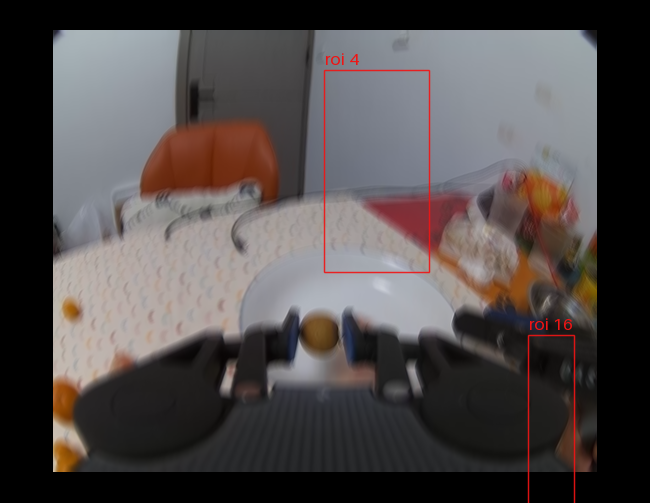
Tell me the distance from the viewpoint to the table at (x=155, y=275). It's roughly 294 mm from the lens.
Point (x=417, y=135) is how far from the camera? About 879 mm.
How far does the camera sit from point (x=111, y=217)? It's about 1154 mm away.
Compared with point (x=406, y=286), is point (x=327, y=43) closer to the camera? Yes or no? no
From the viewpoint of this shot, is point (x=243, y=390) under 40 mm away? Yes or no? no
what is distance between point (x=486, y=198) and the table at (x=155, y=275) About 683 mm.
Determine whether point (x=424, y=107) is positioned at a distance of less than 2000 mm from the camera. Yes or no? yes
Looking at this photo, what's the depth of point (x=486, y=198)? About 508 mm from the camera.
